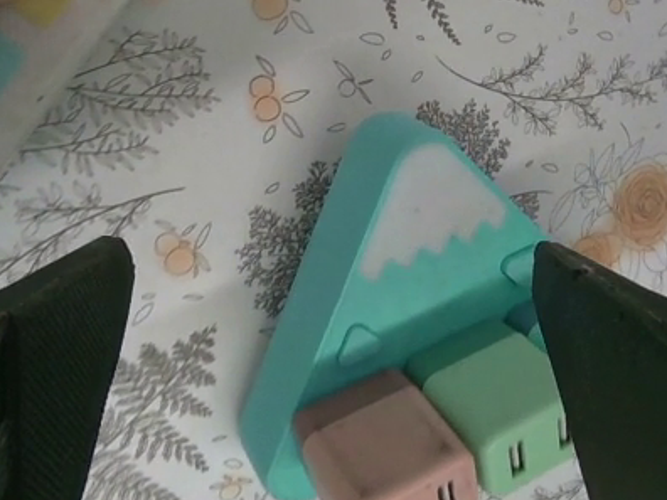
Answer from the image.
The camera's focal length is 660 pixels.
Q1. In standard pixel coordinates, does the white power strip near column 42, row 51 have a smaller x-coordinate than the socket near column 416, row 253?
A1. Yes

Q2. If the gripper's shell got scuffed by the green plug near column 501, row 411, which side, left or right in the camera's view, would the scuff least likely be on?
A2. Left

Q3. If the picture were gradually cropped from its right side, which of the green plug near column 501, row 411 or the pink plug near column 384, row 480 would survive longer?
A3. The pink plug

Q4. In photo terms, if a rope tied to the white power strip near column 42, row 51 is pulled rightwards, does the white power strip near column 42, row 51 move away from the centre or toward the centre?
A4. Toward the centre

